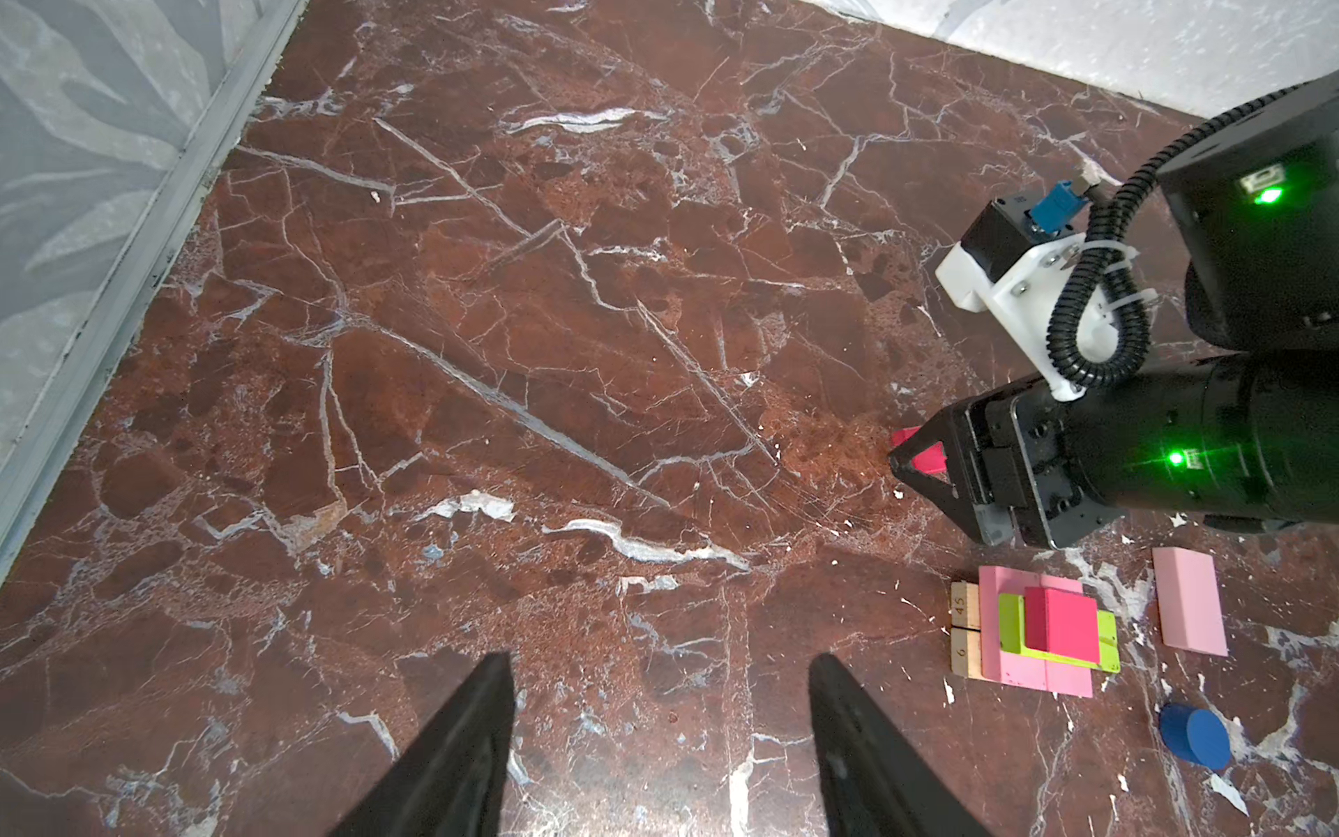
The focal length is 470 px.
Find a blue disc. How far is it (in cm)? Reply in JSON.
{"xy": [1197, 736], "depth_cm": 28.5}
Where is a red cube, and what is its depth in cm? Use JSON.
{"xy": [1066, 622], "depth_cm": 24.5}
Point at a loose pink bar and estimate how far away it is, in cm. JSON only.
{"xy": [1190, 602], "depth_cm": 30.8}
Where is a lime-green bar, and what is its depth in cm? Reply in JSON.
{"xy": [1009, 628], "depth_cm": 26.4}
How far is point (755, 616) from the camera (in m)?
0.28
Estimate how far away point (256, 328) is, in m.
0.29
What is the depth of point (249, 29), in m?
0.40
